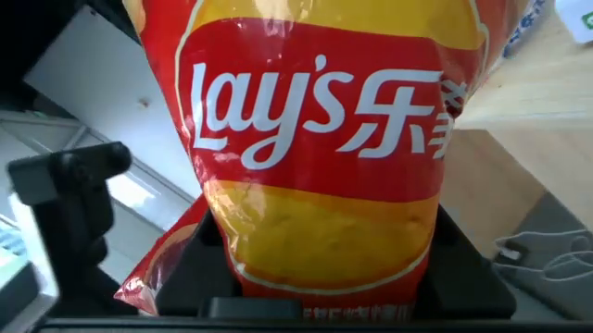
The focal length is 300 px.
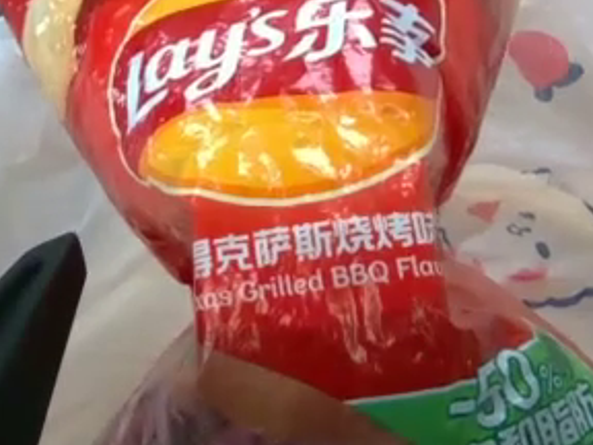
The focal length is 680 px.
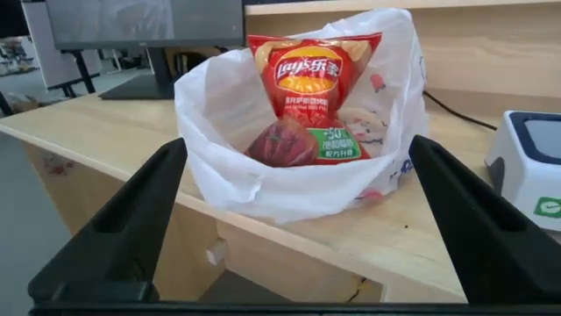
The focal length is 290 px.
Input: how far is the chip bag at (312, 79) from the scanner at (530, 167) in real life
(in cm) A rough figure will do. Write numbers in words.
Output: twenty-one centimetres
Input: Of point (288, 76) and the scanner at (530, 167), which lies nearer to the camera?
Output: the scanner at (530, 167)
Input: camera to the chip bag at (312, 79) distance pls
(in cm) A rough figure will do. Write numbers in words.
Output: thirty-one centimetres
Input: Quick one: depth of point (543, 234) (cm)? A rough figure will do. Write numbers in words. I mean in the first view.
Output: one hundred twenty centimetres
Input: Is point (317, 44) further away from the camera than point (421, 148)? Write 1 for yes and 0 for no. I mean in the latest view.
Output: 1
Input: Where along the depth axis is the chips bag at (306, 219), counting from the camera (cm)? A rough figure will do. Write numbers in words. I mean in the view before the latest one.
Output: twelve centimetres
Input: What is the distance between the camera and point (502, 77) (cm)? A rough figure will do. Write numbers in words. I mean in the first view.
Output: forty centimetres
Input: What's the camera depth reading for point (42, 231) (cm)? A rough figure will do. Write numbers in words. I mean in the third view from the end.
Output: nineteen centimetres
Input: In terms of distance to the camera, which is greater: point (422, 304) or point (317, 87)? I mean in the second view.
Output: point (317, 87)
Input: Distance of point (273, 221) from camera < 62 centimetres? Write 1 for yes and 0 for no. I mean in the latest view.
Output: 1
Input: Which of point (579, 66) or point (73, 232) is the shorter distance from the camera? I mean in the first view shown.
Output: point (73, 232)
